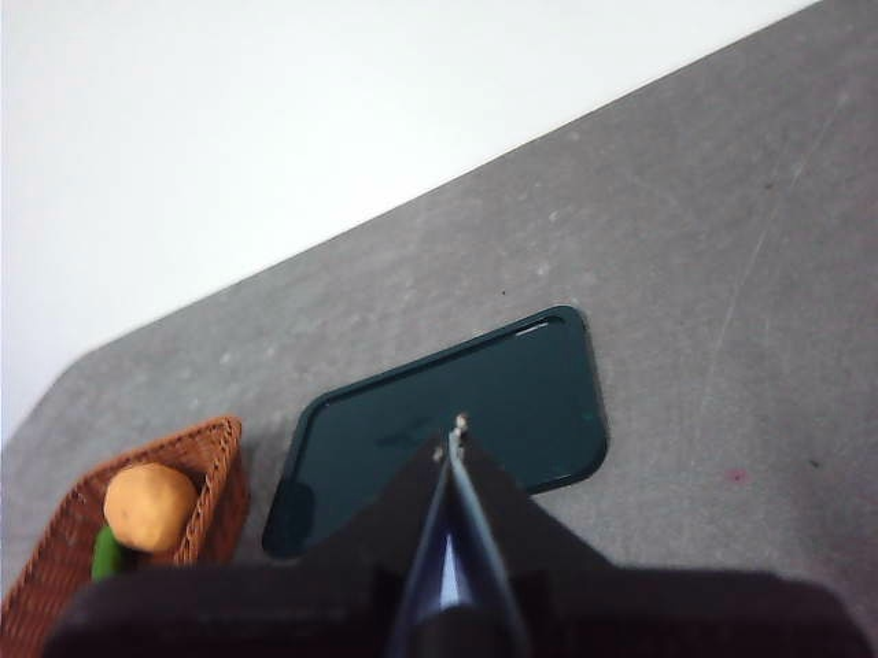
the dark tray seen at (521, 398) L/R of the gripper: Right.
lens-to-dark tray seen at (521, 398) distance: 44.5 centimetres.
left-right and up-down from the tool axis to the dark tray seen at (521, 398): Right 5.2 centimetres, then down 13.7 centimetres.
